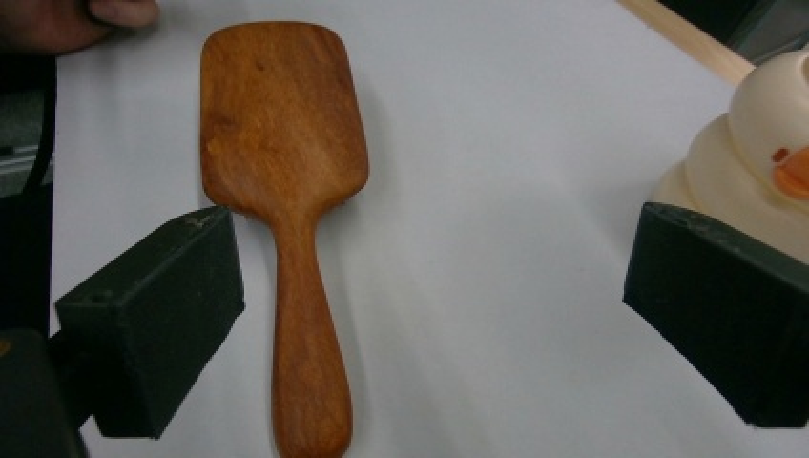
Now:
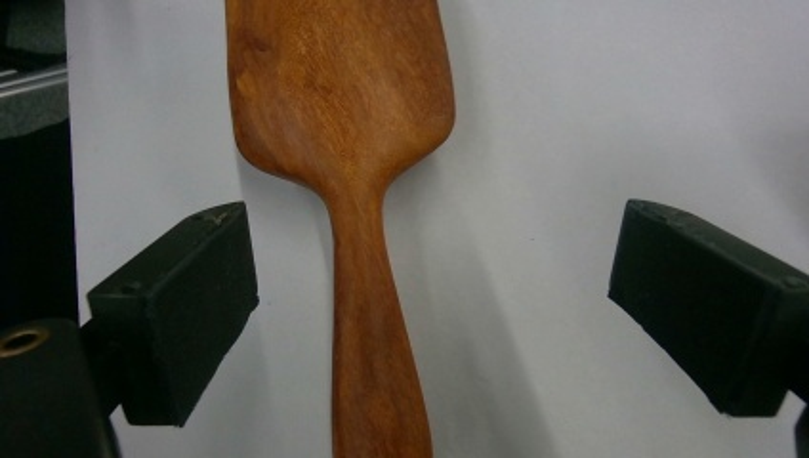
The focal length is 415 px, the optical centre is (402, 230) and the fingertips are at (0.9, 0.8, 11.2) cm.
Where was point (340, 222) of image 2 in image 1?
[282, 241]
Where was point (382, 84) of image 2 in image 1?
[315, 148]
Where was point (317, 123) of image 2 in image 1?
[267, 172]
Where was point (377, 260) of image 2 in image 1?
[310, 268]
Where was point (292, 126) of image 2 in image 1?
[249, 175]
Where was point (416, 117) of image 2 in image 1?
[340, 170]
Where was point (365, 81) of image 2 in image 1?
[303, 145]
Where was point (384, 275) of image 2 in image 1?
[315, 279]
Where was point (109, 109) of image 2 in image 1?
[91, 171]
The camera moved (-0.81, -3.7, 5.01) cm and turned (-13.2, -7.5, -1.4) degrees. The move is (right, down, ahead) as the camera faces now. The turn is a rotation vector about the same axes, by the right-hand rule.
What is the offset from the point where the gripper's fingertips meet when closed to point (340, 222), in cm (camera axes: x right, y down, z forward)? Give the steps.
In image 1: (282, 241)
Lens distortion: small
With the camera's turn undone = (282, 241) rotated by (13.2, 7.5, 1.4) degrees = (338, 143)
Disparity in y = 143 - 222 = -79 px
Pixels from centre = 143 - 230 = -87 px
Depth = (focal length · move down - pixels from centre · move ahead) / disparity = (415 · (-3.7) - (-87) · 5.01) / (-79) = (-1535.5 - (-435.87)) / (-79) = -1099.63 / (-79) = 13.9 cm
Right of the camera = (x - centre x) · depth / focal length = (340 - 402) · 13.9 / 415 = -2.1 cm
Down from the camera = (y - centre y) · depth / focal length = (222 - 230) · 13.9 / 415 = -0.3 cm
From the fingertips = (right, down, depth) - fingertips = (-2.1, -0.3, 13.9) - (0.9, 0.8, 11.2) = (-3.0, -1.1, 2.7) cm
If I closed now, would that point be between the fingertips? no
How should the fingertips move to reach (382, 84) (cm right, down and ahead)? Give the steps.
In image 1: (315, 148)
Lens distortion: small
With the camera's turn undone = (315, 148) rotated by (13.2, 7.5, 1.4) degrees = (370, 43)
Disparity in y = 43 - 84 = -41 px
Pixels from centre = 43 - 230 = -187 px
Depth = (focal length · move down - pixels from centre · move ahead) / disparity = (415 · (-3.7) - (-187) · 5.01) / (-41) = (-1535.5 - (-936.87)) / (-41) = -598.63 / (-41) = 14.6 cm
Right of the camera = (x - centre x) · depth / focal length = (382 - 402) · 14.6 / 415 = -0.7 cm
Down from the camera = (y - centre y) · depth / focal length = (84 - 230) · 14.6 / 415 = -5.1 cm
From the fingertips = (right, down, depth) - fingertips = (-0.7, -5.1, 14.6) - (0.9, 0.8, 11.2) = (-1.6, -5.9, 3.4) cm
If I closed now, would that point be between the fingertips? no
